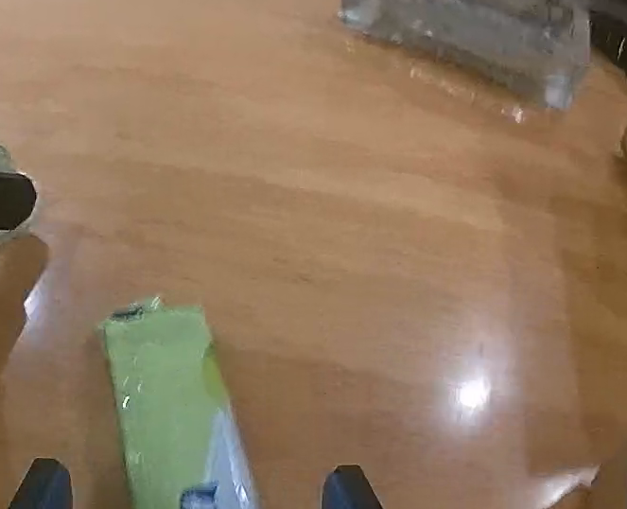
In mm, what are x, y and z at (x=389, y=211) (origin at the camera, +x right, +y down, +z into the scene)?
(29, -17, 222)

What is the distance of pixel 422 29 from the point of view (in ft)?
1.072

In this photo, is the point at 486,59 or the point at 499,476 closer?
the point at 499,476

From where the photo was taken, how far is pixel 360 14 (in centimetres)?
33.6

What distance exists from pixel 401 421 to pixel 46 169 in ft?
0.517

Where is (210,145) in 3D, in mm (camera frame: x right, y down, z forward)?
(-41, -45, 232)

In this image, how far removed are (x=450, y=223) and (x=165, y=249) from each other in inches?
4.31

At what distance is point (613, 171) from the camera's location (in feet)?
0.958

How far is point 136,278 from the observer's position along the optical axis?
0.175 m

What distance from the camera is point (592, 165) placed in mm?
291

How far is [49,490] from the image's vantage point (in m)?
0.091

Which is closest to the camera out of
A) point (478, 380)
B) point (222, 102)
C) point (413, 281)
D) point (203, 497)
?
point (203, 497)

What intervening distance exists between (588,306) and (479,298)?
51 millimetres

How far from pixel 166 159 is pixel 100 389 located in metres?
0.106

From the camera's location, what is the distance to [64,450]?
130 millimetres

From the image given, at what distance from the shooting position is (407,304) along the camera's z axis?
0.189 meters

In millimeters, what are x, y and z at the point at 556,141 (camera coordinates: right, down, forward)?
(136, -64, 299)

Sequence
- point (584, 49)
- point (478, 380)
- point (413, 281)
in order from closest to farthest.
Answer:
1. point (478, 380)
2. point (413, 281)
3. point (584, 49)

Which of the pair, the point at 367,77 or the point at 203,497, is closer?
the point at 203,497

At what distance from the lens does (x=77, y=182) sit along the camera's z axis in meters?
0.204

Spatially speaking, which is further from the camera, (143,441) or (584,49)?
(584,49)

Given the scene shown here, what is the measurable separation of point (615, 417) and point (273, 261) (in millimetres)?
128

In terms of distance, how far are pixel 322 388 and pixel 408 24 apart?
0.818ft
